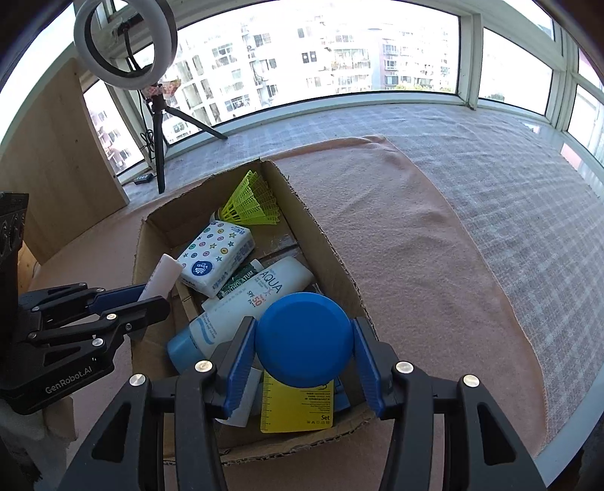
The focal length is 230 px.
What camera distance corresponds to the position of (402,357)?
0.166m

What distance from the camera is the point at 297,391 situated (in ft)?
0.470

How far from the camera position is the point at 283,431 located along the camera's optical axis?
5.05 inches

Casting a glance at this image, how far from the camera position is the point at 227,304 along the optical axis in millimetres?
185

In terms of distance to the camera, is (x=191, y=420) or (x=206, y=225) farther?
(x=206, y=225)

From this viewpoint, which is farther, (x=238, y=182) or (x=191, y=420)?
(x=238, y=182)

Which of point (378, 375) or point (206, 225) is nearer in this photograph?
point (378, 375)

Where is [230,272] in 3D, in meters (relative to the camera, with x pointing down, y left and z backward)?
(0.009, 0.069, -0.214)

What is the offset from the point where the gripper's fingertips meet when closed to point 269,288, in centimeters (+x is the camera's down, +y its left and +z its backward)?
(-1.5, 2.9, -6.0)

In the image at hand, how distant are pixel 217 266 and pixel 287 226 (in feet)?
0.305

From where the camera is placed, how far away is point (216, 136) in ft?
1.468

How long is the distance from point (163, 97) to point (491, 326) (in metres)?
0.600

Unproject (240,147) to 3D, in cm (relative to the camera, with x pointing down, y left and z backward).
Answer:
(-23.1, 12.6, -41.8)

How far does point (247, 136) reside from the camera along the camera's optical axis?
1.465 feet

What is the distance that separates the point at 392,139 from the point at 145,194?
0.509m

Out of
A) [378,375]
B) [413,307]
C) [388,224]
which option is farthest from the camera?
[388,224]

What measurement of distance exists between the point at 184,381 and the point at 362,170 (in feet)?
1.050

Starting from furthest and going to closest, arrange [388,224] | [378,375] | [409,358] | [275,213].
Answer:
[275,213], [388,224], [409,358], [378,375]

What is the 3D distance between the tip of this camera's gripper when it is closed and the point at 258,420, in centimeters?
9.8

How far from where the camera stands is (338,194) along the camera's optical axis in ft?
0.929

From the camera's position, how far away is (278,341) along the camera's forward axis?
0.103m

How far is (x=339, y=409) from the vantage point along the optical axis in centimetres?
14.2

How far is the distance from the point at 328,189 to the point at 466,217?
0.184 meters

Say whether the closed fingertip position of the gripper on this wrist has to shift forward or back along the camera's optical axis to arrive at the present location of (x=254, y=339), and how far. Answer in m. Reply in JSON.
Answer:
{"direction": "back", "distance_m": 0.024}

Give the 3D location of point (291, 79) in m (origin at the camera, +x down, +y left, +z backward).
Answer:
(-0.432, 0.027, -0.428)

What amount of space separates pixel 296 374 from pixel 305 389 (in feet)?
0.186

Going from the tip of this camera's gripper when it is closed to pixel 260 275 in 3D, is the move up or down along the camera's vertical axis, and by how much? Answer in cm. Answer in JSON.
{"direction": "up", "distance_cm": 2.5}
